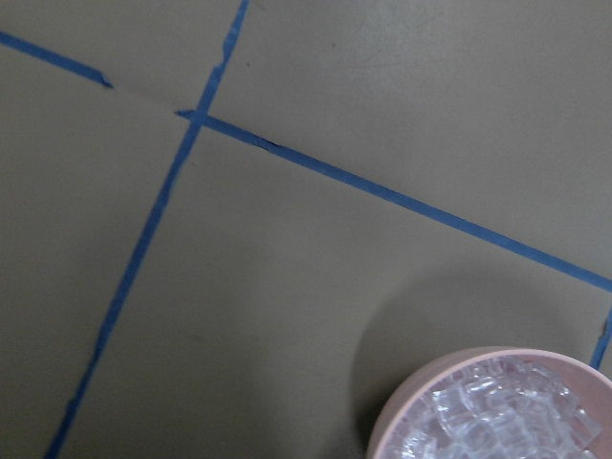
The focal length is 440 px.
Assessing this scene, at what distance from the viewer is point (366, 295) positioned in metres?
0.38

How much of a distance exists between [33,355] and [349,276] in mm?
266

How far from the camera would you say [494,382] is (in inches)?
13.08

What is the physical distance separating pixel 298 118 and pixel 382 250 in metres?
0.13

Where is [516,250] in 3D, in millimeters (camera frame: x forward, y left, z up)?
(387, -184, -19)

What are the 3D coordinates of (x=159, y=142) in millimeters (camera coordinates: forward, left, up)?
(365, 122, 70)

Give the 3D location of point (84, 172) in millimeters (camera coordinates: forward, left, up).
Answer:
(361, 182, 45)

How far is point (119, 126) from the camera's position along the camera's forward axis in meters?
0.36

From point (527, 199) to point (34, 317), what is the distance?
427mm

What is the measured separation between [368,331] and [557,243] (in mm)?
185

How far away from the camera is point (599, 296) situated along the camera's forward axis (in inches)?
15.46

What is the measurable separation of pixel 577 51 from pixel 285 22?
10.24 inches

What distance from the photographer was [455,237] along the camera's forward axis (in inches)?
15.09

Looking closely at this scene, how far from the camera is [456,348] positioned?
38.2 centimetres

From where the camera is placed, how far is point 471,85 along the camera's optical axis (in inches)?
15.16

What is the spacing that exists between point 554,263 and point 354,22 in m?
0.27

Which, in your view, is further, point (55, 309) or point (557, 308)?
point (557, 308)

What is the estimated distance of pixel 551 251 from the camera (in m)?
0.39

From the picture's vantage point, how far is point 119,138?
363 mm
